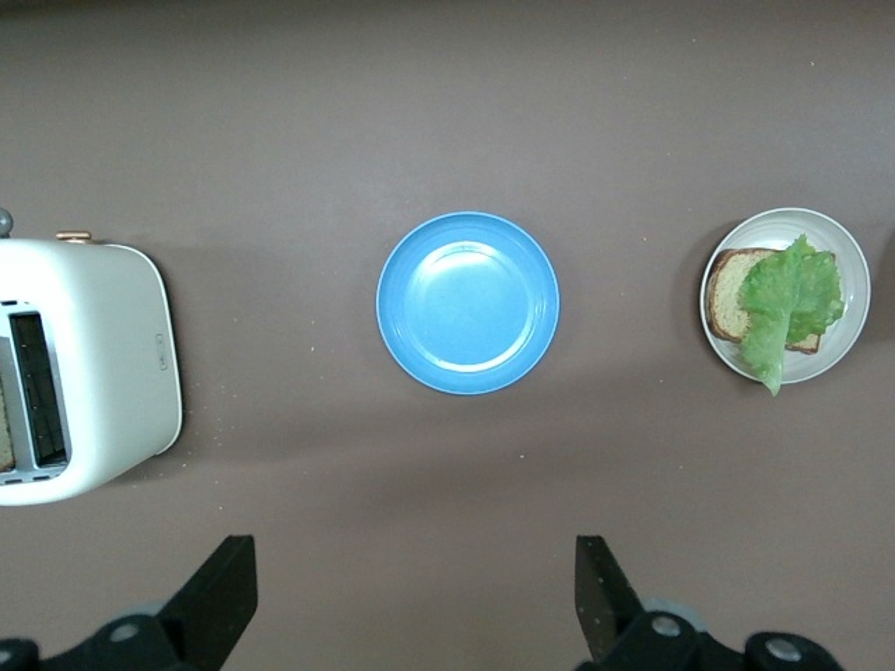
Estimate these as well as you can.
* **range to the brown-crusted bread slice at [729, 320]:** 60.6 centimeters.
* **breadth of the blue plate:** 19.7 centimeters.
* **the toaster observed depth:** 44.8 centimeters.
